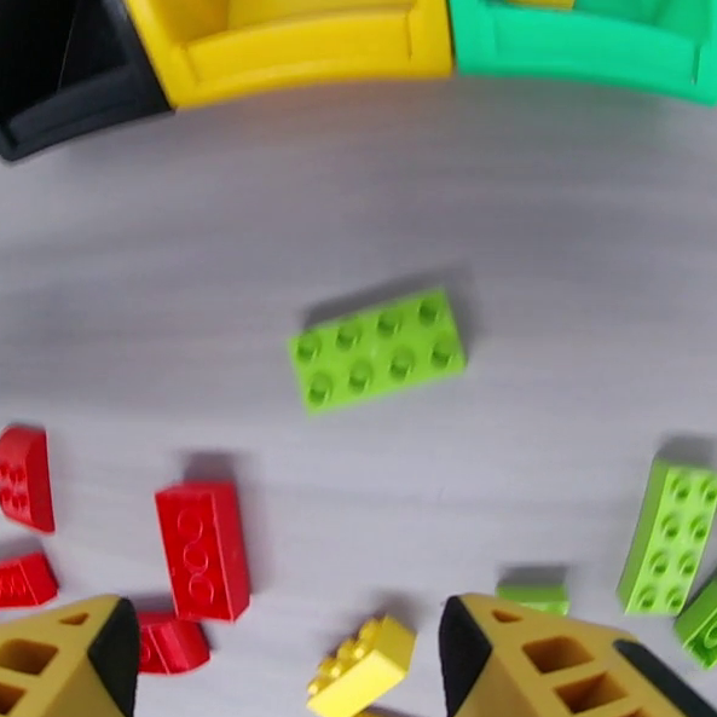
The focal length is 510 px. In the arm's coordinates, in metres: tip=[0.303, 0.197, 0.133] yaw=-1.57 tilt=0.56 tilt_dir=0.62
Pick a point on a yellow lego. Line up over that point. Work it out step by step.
Yellow lego: pixel (373, 659)
Spot straight below the gripper: (405, 481)
Error right in the picture ~ -0.004 m
Error up in the picture ~ -0.067 m
Picture right, in the arm's axes = (cos(yaw), sin(yaw)) = (cos(-1.57), sin(-1.57)) = (0.001, -1.000)
Picture up, in the arm's axes = (-sin(yaw), cos(yaw)) = (1.000, 0.001)
Move = error right * picture right + error up * picture up = -0.004 * (0.001, -1.000) + (-0.067) * (1.000, 0.001) = (-0.067, 0.004) m
New position = tip + move = (0.303, 0.197) + (-0.067, 0.004) = (0.236, 0.201) m
Distance to move = sqrt((-0.067)**2 + 0.004**2) = 0.067 m
Lined up before the move (within 0.02 m)? 0.067 >= 0.02, so no
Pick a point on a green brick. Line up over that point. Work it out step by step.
Green brick: pixel (397, 346)
Spot straight below the gripper: (405, 481)
Error right in the picture ~ -0.001 m
Error up in the picture ~ 0.055 m
Picture right, in the arm's axes = (cos(yaw), sin(yaw)) = (cos(-1.57), sin(-1.57)) = (0.001, -1.000)
Picture up, in the arm's axes = (-sin(yaw), cos(yaw)) = (1.000, 0.001)
Move = error right * picture right + error up * picture up = -0.001 * (0.001, -1.000) + 0.055 * (1.000, 0.001) = (0.055, 0.001) m
New position = tip + move = (0.303, 0.197) + (0.055, 0.001) = (0.358, 0.198) m
Distance to move = sqrt(0.055**2 + 0.001**2) = 0.055 m
Lined up before the move (within 0.02 m)? 0.055 >= 0.02, so no
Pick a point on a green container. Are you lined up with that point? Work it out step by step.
Green container: pixel (665, 47)
Spot straight below the gripper: (405, 481)
Error right in the picture ~ 0.118 m
Error up in the picture ~ 0.167 m
Picture right, in the arm's axes = (cos(yaw), sin(yaw)) = (cos(-1.57), sin(-1.57)) = (0.001, -1.000)
Picture up, in the arm's axes = (-sin(yaw), cos(yaw)) = (1.000, 0.001)
Move = error right * picture right + error up * picture up = 0.118 * (0.001, -1.000) + 0.167 * (1.000, 0.001) = (0.167, -0.118) m
New position = tip + move = (0.303, 0.197) + (0.167, -0.118) = (0.470, 0.079) m
Distance to move = sqrt(0.167**2 + (-0.118)**2) = 0.204 m
Lined up (within 0.02 m)? 0.204 >= 0.02, so no
